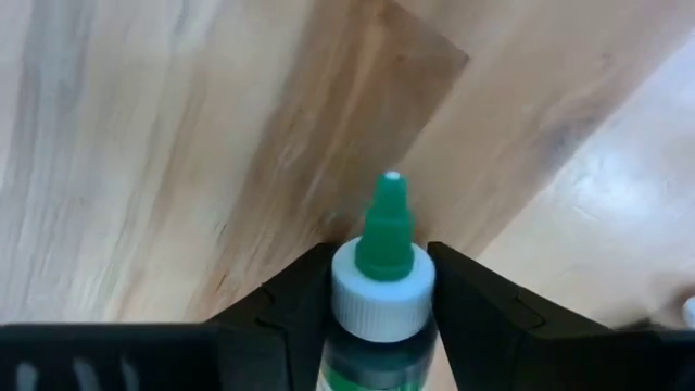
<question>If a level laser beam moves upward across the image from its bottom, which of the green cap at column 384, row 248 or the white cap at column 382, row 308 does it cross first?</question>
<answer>the white cap</answer>
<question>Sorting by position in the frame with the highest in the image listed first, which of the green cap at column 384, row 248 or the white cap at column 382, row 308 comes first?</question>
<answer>the green cap</answer>
